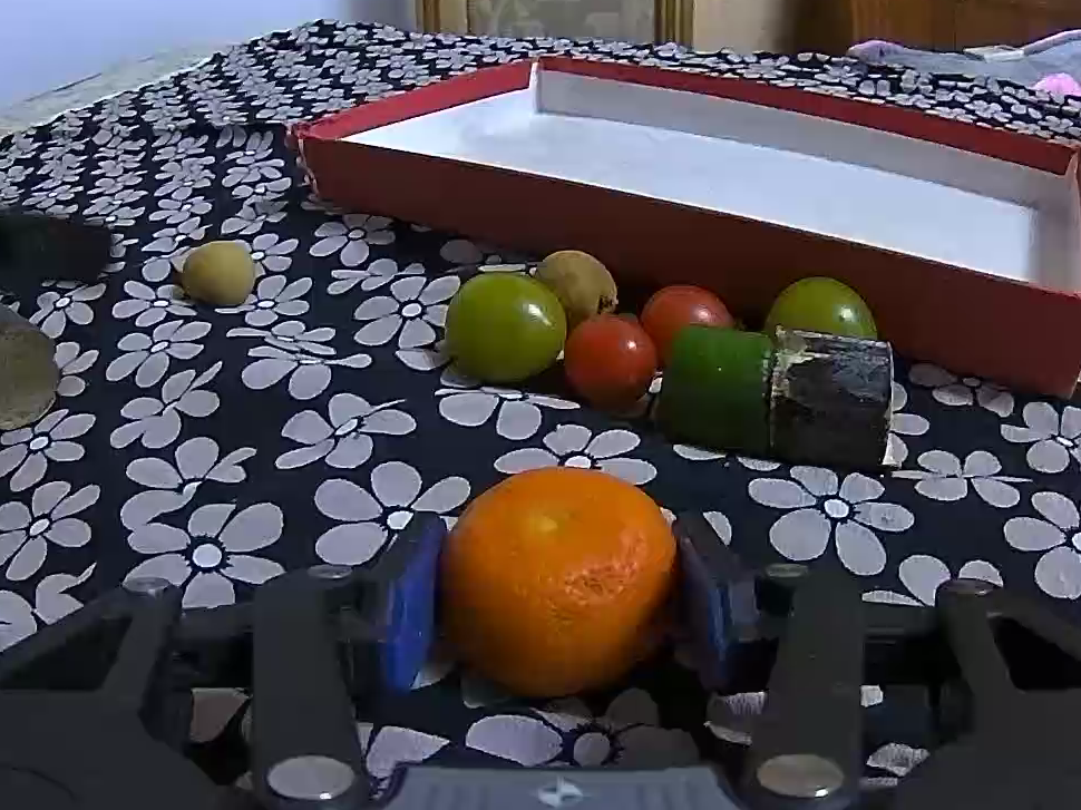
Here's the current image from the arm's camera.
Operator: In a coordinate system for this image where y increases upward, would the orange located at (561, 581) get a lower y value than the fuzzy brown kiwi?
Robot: Yes.
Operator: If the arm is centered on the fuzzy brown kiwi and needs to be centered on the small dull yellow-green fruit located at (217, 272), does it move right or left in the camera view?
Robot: Left.
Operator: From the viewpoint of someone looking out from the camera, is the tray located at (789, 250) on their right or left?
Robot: Right.
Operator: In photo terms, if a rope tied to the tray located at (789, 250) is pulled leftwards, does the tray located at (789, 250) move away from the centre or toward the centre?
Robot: Toward the centre.
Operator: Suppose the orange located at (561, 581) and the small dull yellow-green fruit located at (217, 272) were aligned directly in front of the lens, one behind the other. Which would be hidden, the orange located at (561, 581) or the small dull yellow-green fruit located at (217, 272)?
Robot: The small dull yellow-green fruit.
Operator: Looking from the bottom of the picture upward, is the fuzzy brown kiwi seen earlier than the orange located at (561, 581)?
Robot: No.
